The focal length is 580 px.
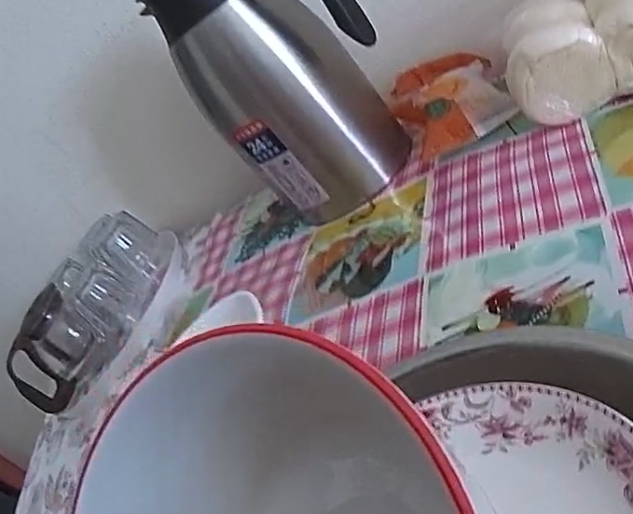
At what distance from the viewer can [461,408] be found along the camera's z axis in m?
0.216

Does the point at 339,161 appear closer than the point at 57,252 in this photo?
Yes

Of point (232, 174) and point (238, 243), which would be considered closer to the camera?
point (238, 243)

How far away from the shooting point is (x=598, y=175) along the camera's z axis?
33.3 cm

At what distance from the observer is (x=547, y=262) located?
0.311m

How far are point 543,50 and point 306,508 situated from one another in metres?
0.341

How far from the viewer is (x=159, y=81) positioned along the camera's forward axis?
64.5cm

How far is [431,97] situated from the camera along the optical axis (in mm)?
460

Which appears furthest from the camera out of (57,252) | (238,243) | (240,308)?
(57,252)

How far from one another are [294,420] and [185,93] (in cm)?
58.4

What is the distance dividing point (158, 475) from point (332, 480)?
0.047 meters

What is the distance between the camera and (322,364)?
0.376 ft

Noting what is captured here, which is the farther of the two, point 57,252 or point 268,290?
point 57,252

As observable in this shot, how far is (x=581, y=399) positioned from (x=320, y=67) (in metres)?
0.358

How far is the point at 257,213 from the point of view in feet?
2.089

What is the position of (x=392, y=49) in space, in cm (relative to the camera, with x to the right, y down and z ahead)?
(6.4, -21.9, 57.2)

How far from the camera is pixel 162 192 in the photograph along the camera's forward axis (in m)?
0.754

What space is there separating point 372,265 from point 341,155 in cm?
11.3

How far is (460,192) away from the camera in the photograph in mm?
412

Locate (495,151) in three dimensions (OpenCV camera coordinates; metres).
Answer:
(0.131, -0.086, 0.425)

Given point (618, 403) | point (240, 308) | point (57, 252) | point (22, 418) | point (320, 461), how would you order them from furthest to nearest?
1. point (22, 418)
2. point (57, 252)
3. point (240, 308)
4. point (618, 403)
5. point (320, 461)

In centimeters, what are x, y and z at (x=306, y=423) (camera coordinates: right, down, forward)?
(-0.3, 4.1, 13.8)

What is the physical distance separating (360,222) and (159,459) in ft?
1.175
